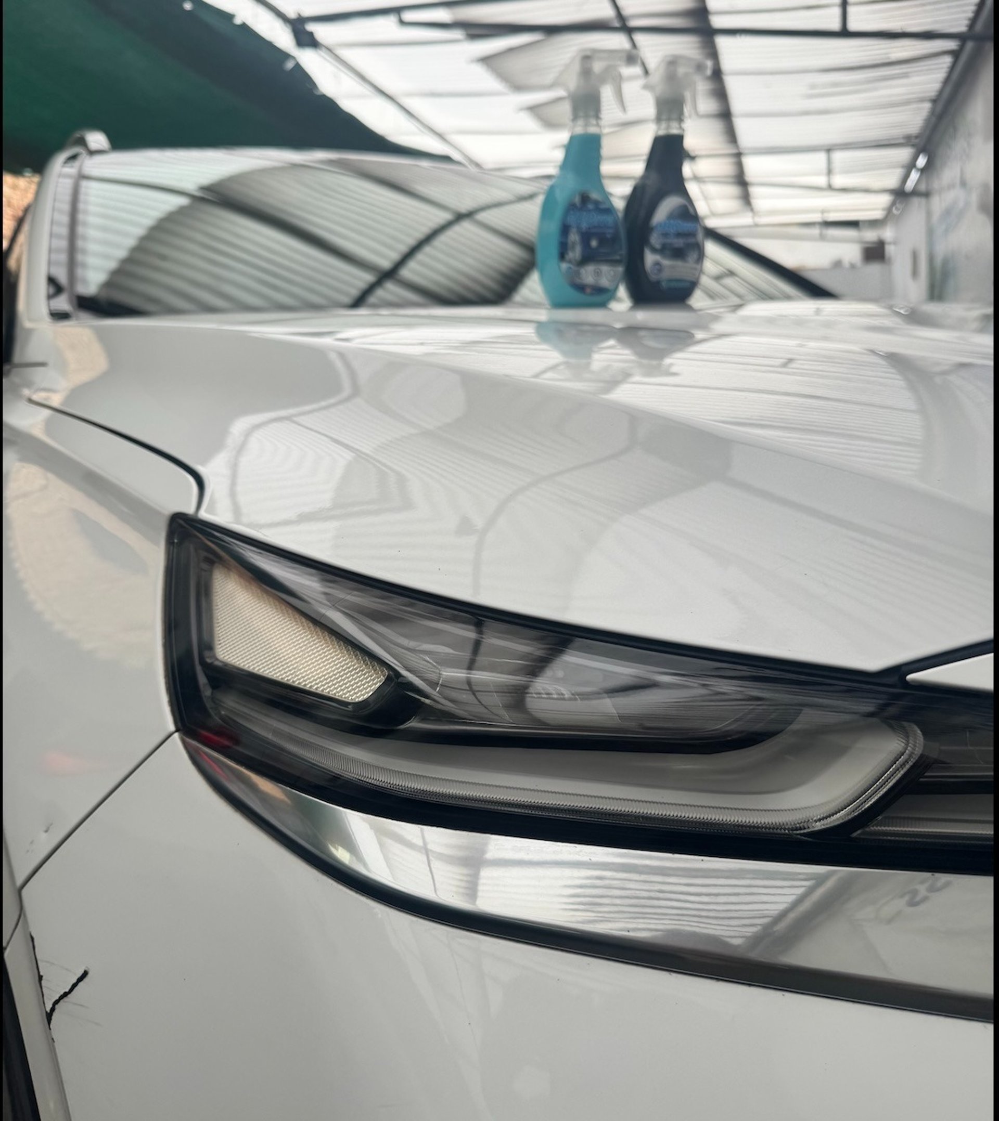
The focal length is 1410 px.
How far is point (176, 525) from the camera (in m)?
0.88
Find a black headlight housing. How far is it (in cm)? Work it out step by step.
Pixel: (565, 719)
Edge pixels: (173, 646), (986, 803)
Size in the image = sqrt((986 - 173)**2 + (803 - 646)**2) = 828 px
True size ~ 44.6 cm
Distance = focal length * true size / size in the image = 1410 * 44.6 / 828 = 75.9 cm
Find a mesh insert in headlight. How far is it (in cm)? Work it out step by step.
Pixel: (284, 642)
Edge pixels: (212, 600), (373, 692)
Size in the image = sqrt((373 - 212)**2 + (692 - 600)**2) = 185 px
True size ~ 11.0 cm
Distance = focal length * true size / size in the image = 1410 * 11.0 / 185 = 83.8 cm
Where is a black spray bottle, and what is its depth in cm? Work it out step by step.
Pixel: (665, 197)
Edge pixels: (658, 303), (676, 59)
Size in the image = sqrt((676 - 658)**2 + (303 - 59)**2) = 245 px
True size ~ 28.9 cm
Distance = focal length * true size / size in the image = 1410 * 28.9 / 245 = 166.3 cm
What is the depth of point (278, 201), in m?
1.62
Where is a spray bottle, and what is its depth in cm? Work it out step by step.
Pixel: (582, 195)
Edge pixels: (575, 305), (596, 49)
Size in the image = sqrt((596 - 575)**2 + (305 - 49)**2) = 257 px
True size ~ 28.1 cm
Distance = focal length * true size / size in the image = 1410 * 28.1 / 257 = 154.2 cm
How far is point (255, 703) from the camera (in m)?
0.84
